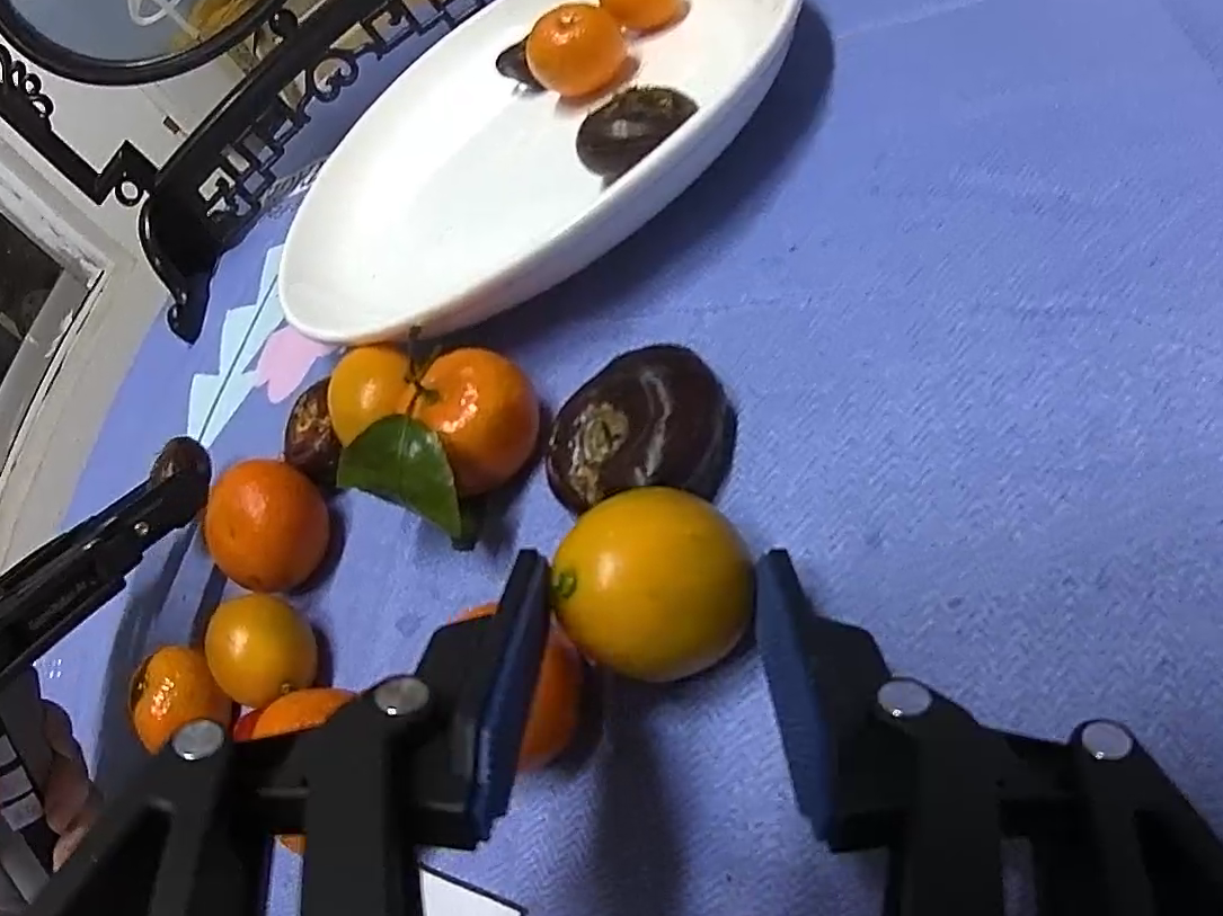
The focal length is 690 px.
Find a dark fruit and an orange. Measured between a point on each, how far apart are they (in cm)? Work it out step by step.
Dark fruit: pixel (652, 424), depth: about 14.7 cm
Orange: pixel (264, 510), depth: about 19.1 cm
Gap across the image: about 12.5 cm
Depth gap = 19.1 - 14.7 = 4.4 cm
Straight-line distance = sqrt(gap across the image^2 + depth gap^2) = sqrt(12.5^2 + 4.4^2) = 13.3 cm
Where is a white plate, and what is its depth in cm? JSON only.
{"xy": [452, 205], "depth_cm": 28.4}
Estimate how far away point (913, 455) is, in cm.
13.6
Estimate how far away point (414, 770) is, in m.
0.067
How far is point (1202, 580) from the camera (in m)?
0.091
